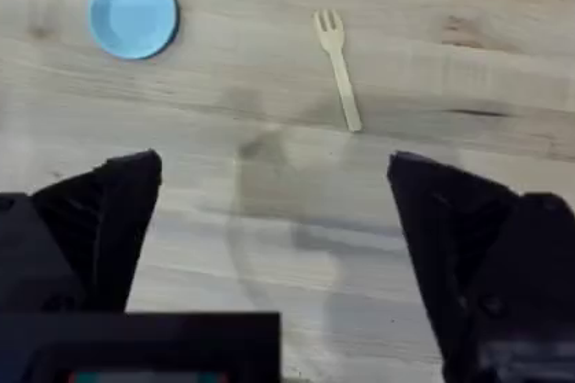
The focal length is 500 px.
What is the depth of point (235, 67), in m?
0.46
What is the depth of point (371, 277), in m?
0.46
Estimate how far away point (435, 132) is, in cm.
46.2
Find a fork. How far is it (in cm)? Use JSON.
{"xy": [338, 67], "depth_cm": 45.8}
